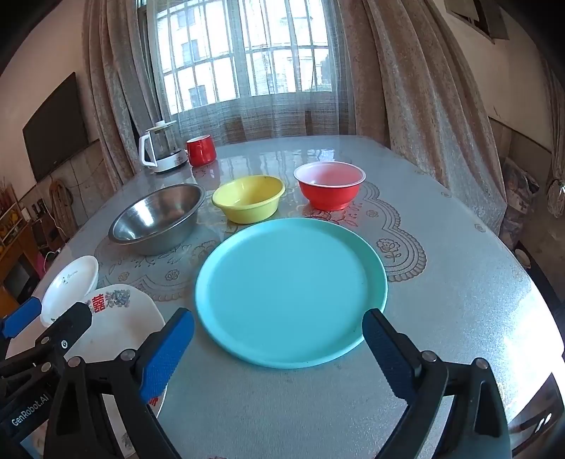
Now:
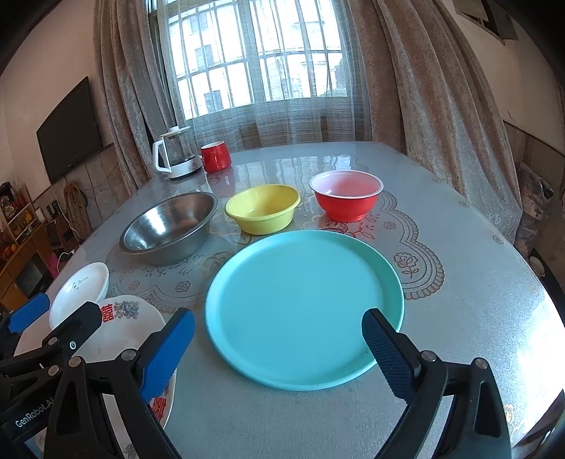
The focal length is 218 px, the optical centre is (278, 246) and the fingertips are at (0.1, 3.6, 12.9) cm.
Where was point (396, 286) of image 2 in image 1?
[380, 270]
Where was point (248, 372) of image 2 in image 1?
[239, 353]
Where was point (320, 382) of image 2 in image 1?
[310, 359]
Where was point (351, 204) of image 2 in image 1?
[334, 193]
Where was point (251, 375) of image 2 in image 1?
[242, 356]
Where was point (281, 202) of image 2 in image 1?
[266, 192]
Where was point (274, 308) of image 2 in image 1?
[262, 292]
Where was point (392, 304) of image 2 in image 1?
[376, 287]
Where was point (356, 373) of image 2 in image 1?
[344, 349]
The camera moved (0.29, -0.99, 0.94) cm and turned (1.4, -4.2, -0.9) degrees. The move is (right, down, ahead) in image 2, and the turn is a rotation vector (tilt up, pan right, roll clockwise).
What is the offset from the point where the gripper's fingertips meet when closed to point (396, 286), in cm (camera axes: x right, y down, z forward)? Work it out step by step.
Match in image 1: (380, 270)
Lens distortion: too large to triangulate
Estimated depth ≈ 19.7 cm
Right of the camera ≈ 12.2 cm
Down from the camera ≈ 4.0 cm
From the fingertips = (right, down, depth) − fingertips = (12.2, 4.0, 19.7) − (0.1, 3.6, 12.9) = (12.1, 0.4, 6.8) cm
Would closing now pinch that exact spot? no
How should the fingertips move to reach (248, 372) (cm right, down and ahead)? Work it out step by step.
Match in image 1: (239, 353)
Lens distortion: too large to triangulate
Estimated depth ≈ 15.3 cm
Right of the camera ≈ -2.4 cm
Down from the camera ≈ 10.1 cm
From the fingertips = (right, down, depth) − fingertips = (-2.4, 10.1, 15.3) − (0.1, 3.6, 12.9) = (-2.5, 6.5, 2.4) cm
Would closing now pinch that exact spot? no
